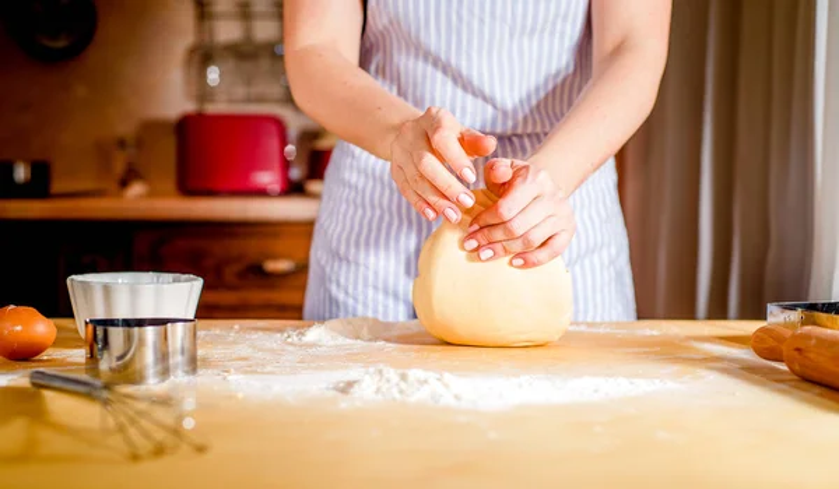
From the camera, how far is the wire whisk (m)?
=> The range from the camera to the wire whisk is 1.09 m.
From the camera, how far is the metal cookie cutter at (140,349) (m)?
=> The range from the camera to the metal cookie cutter at (140,349) is 1.18 m.
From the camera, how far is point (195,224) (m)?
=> The range from the camera to point (195,224) is 2.94 m.
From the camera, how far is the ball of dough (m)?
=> The range from the camera to the ball of dough is 1.42 m.
